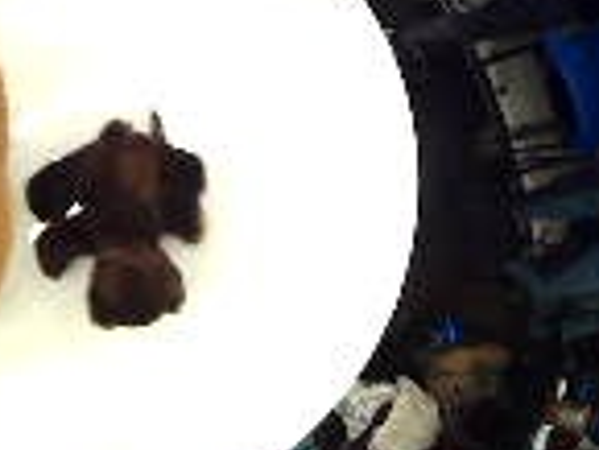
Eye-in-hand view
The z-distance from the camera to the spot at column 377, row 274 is 48.1 centimetres.
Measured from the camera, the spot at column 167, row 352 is 34.0 centimetres away.
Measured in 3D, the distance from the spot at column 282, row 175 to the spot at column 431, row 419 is 138.9 centimetres.
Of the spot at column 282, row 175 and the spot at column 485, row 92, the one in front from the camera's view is the spot at column 282, row 175.
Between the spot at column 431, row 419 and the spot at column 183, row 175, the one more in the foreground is the spot at column 183, row 175.
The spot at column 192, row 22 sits 34.3 centimetres from the camera.
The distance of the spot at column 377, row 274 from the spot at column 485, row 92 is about 188.2 centimetres.
